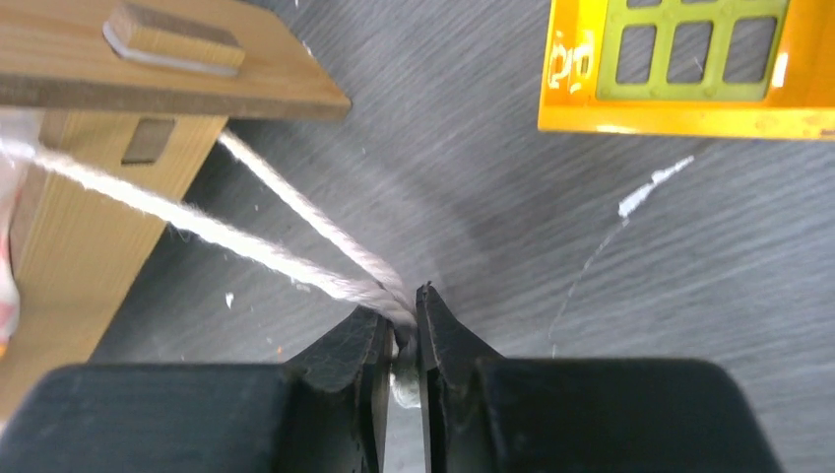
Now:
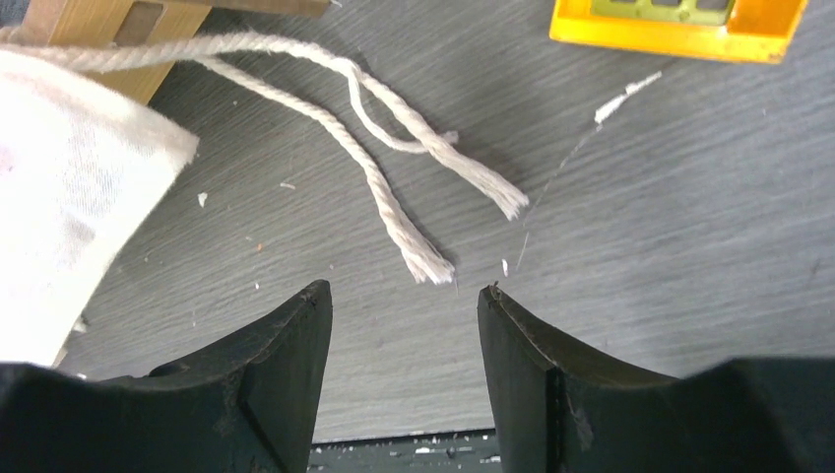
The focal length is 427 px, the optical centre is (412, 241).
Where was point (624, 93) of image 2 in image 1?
[651, 182]
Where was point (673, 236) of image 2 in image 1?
[743, 354]
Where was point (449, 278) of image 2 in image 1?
hidden
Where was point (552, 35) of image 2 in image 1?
[542, 127]
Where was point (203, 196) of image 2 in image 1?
[230, 296]
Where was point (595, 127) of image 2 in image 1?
[620, 222]
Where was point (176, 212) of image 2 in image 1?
[207, 312]
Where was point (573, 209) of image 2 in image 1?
[607, 318]
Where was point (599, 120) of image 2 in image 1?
[624, 214]
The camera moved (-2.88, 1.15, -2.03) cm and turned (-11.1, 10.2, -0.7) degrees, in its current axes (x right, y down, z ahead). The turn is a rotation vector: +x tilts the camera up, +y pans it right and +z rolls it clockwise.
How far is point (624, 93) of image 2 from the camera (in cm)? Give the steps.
Same point in image 1: (651, 182)
Lens distortion: small
Corrected for the turn = (651, 182) rotated by (11.1, -10.2, 0.7) degrees = (568, 105)
Shift in x = 568 − 624 = -56 px
Pixels from centre = 568 − 412 = 156 px
Depth = (focal length × move right − pixels from centre × move ahead) / shift = (427 × (-2.88) − 156 × (-2.03)) / (-56) = (-1229.76 − (-316.68)) / (-56) = -913.08 / (-56) = 16.3 cm
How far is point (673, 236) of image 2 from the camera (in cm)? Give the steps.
Same point in image 1: (743, 354)
Lens distortion: small
Corrected for the turn = (743, 354) rotated by (11.1, -10.2, 0.7) degrees = (627, 264)
Shift in x = 627 − 673 = -46 px
Pixels from centre = 627 − 412 = 215 px
Depth = (focal length × move right − pixels from centre × move ahead) / shift = (427 × (-2.88) − 215 × (-2.03)) / (-46) = (-1229.76 − (-436.45)) / (-46) = -793.31 / (-46) = 17.2 cm
